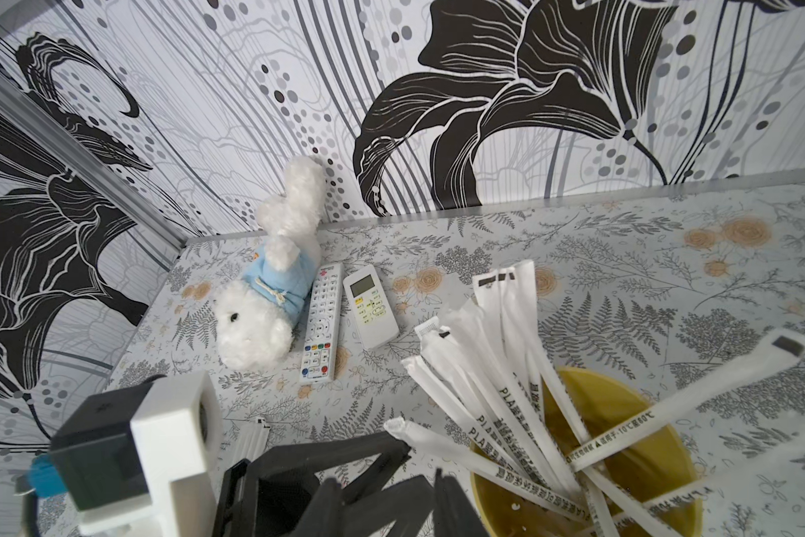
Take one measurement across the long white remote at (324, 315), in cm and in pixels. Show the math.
Physical span: about 17.4 cm
Opposite edges: (315, 381), (331, 264)
Span in pixels = sqrt((331 - 315)^2 + (381 - 264)^2) = 118 px
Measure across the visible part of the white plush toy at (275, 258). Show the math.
Physical span: about 30.2 cm
Opposite edges: (236, 369), (311, 158)
Span in pixels = sqrt((311 - 236)^2 + (369 - 158)^2) = 224 px
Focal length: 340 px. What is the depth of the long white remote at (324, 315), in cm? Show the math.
Distance = focal length * physical span / span in pixels = 340 * 17.4 / 118 = 50.1 cm
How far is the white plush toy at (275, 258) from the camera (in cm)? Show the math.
Distance = focal length * physical span / span in pixels = 340 * 30.2 / 224 = 45.8 cm
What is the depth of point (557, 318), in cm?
39.5
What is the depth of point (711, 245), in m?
0.375
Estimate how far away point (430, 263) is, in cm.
49.9
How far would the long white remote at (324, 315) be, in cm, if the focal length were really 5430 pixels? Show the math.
Distance = focal length * physical span / span in pixels = 5430 * 17.4 / 118 = 800.7 cm
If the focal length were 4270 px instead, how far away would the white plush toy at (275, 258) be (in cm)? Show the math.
Distance = focal length * physical span / span in pixels = 4270 * 30.2 / 224 = 575.7 cm
